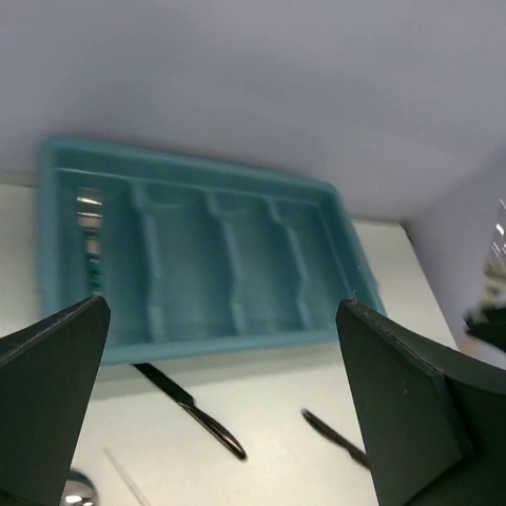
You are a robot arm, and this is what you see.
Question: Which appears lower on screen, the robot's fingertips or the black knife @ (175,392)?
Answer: the black knife @ (175,392)

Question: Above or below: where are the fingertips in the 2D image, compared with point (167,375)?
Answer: above

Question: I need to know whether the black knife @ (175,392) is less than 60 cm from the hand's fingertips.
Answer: yes

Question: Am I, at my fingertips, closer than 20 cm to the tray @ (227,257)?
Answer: no

